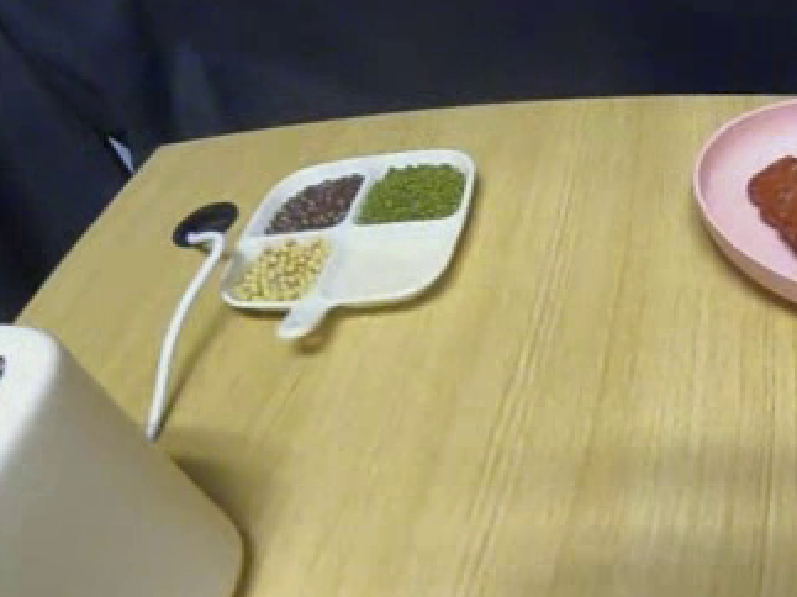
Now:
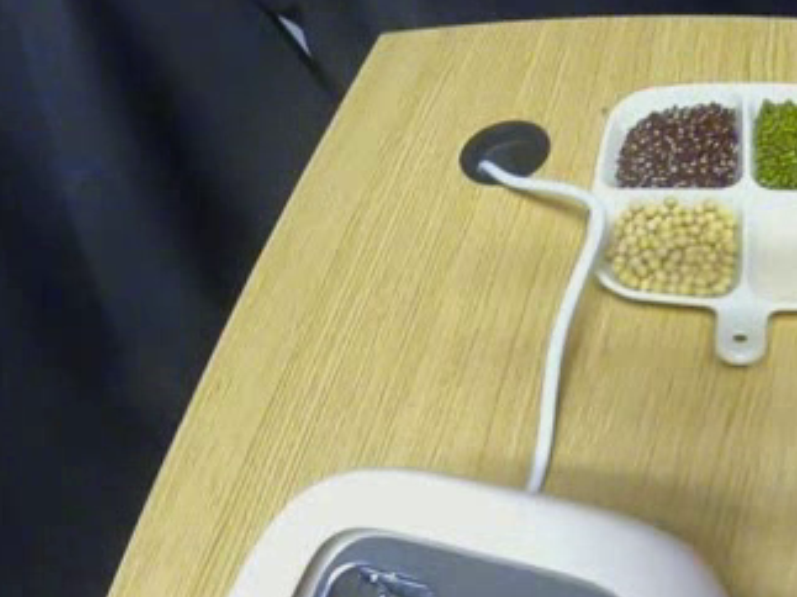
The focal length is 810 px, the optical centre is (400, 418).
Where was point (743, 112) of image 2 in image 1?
[370, 176]
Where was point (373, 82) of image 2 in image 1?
[140, 183]
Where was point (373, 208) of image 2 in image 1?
[108, 267]
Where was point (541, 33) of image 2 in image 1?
[262, 138]
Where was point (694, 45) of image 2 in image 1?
[366, 135]
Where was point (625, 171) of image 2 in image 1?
[272, 226]
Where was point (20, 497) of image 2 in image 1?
out of view
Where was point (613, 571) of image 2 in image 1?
[0, 350]
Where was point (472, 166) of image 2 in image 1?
[181, 235]
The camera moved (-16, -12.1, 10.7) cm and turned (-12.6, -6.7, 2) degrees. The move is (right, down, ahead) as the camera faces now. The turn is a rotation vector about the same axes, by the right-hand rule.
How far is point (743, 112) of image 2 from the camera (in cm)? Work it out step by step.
In image 1: (370, 176)
Lens distortion: too large to triangulate
Depth by eye ≈ 39.4 cm
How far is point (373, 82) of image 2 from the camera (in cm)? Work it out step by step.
In image 1: (140, 183)
Lens distortion: too large to triangulate
Depth by eye ≈ 57.8 cm
